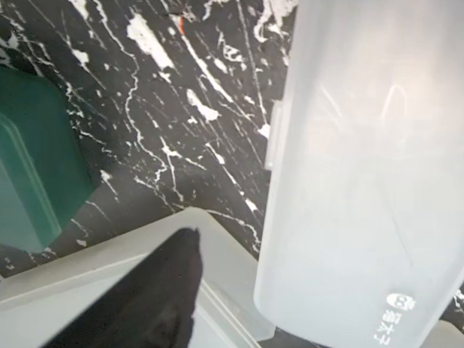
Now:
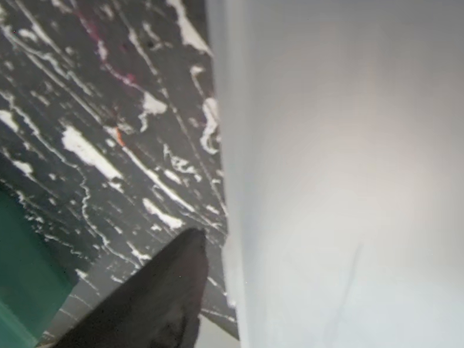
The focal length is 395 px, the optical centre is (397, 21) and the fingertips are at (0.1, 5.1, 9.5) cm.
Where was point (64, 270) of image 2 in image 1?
[90, 171]
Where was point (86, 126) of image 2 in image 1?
[153, 14]
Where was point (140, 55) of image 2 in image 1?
out of view
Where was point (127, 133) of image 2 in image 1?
[189, 21]
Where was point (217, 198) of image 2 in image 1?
[255, 87]
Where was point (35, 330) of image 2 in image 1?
[62, 220]
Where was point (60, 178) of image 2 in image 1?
[113, 68]
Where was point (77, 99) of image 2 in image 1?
out of view
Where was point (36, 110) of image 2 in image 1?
out of view
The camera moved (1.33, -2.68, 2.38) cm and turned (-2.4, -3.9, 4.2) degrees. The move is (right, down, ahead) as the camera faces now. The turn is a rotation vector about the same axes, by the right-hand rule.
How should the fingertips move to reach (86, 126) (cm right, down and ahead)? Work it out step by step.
Same point in image 1: (153, 14)
Lens distortion: small
With the camera's turn undone = (153, 14) rotated by (2.4, 3.9, -4.2) degrees = (188, 14)
Shift in y = 14 - 126 = -112 px
Pixels from centre = 14 - 21 = -7 px
Depth = (focal length * move down - pixels from centre * move ahead) / shift = (395 * (-2.68) - (-7) * 2.38) / (-112) = (-1058.6 - (-16.66)) / (-112) = -1041.94 / (-112) = 9.3 cm
Right of the camera: about -7.3 cm
Down from the camera: about 2.3 cm
Offset = (right, down, depth) - fingertips = (-7.3, 2.3, 9.3) - (0.1, 5.1, 9.5) = (-7.4, -2.8, -0.2) cm
Is that point where the fingertips would close? no
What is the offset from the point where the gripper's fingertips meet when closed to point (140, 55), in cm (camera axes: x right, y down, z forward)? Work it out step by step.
Same point in image 1: out of view, so can't triangulate
Depth: about 8.5 cm
Right of the camera = (x - centre x) * depth / focal length = (140 - 397) * 8.5 / 395 = -5.5 cm
Down from the camera = (y - centre y) * depth / focal length = (55 - 21) * 8.5 / 395 = 0.7 cm
Offset = (right, down, depth) - fingertips = (-5.5, 0.7, 8.5) - (0.1, 5.1, 9.5) = (-5.6, -4.4, -1.0) cm
Is that point where the fingertips would close? no
